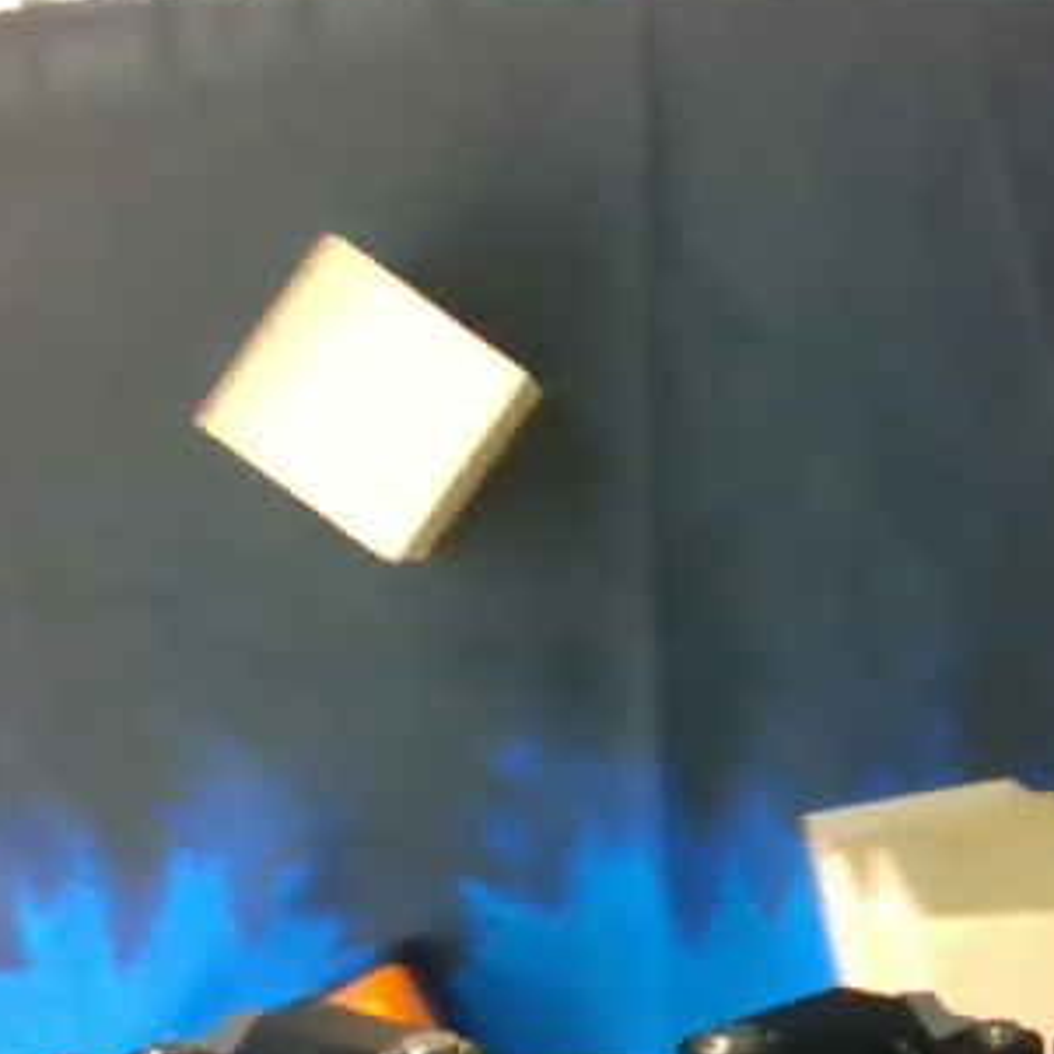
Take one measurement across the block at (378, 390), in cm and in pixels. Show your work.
Physical size ≈ 6.0 cm
Opposite edges: (302, 498), (436, 310)
Apparent size = √((436 − 302)² + (498 − 310)²) = 231 px
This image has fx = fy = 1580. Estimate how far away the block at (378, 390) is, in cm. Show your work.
Depth = focal length × physical size ÷ apparent size = 1580 × 6.0 ÷ 231 = 41.0 cm
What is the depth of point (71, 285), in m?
0.465
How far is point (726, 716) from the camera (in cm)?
46.6
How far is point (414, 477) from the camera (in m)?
0.407
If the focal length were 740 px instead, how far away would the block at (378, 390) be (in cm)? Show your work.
Depth = focal length × physical size ÷ apparent size = 740 × 6.0 ÷ 231 = 19.2 cm
